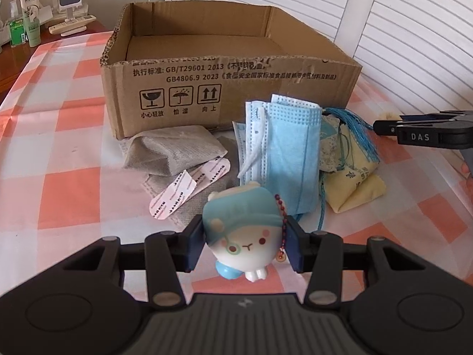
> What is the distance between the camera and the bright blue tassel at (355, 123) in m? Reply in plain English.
It's roughly 0.268 m from the lens.
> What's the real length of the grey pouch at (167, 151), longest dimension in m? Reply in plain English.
around 0.073 m
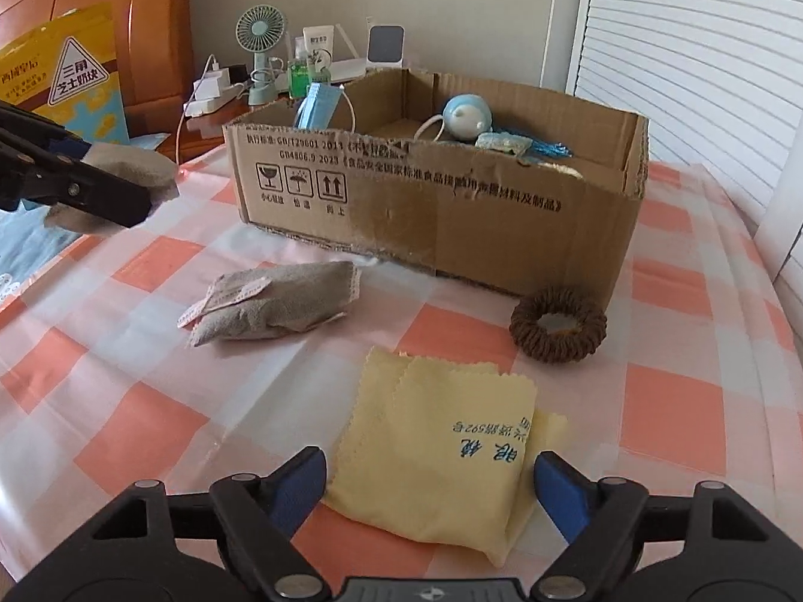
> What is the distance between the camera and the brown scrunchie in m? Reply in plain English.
It's roughly 0.199 m from the lens.
